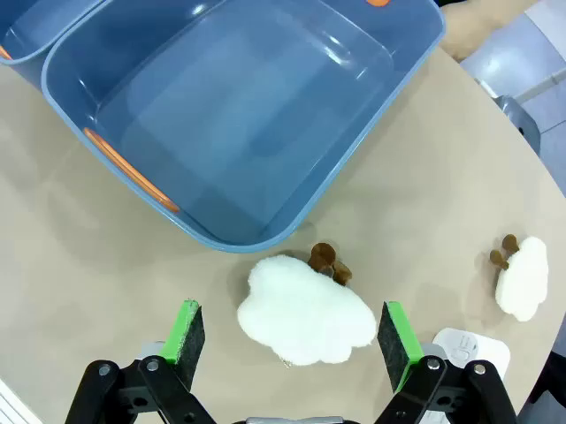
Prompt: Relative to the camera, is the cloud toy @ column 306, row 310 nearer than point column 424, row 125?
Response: yes

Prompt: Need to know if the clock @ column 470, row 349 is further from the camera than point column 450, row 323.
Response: no

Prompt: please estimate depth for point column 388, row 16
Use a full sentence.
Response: In this image, the depth of point column 388, row 16 is roughly 10.3 inches.

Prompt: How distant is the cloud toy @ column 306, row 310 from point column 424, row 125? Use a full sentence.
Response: The cloud toy @ column 306, row 310 lies at a distance from point column 424, row 125 of about 8.4 inches.

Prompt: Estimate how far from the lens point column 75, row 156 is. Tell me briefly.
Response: Point column 75, row 156 sits 9.2 inches from the camera.

